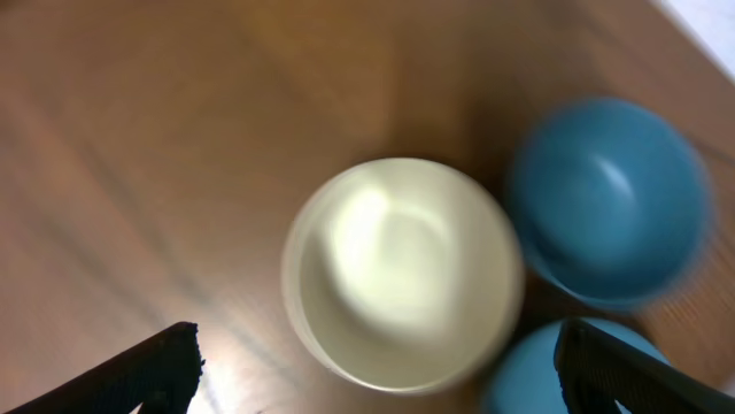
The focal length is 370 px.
Operator: Suppose the light blue cup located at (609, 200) and a cup placed at the exact middle of the image trade positions. Which way does the light blue cup travel, right or left?
Robot: left
Operator: If the light blue cup were dragged vertically to the bottom of the photo, would the bottom-left quarter contain it?
Robot: no
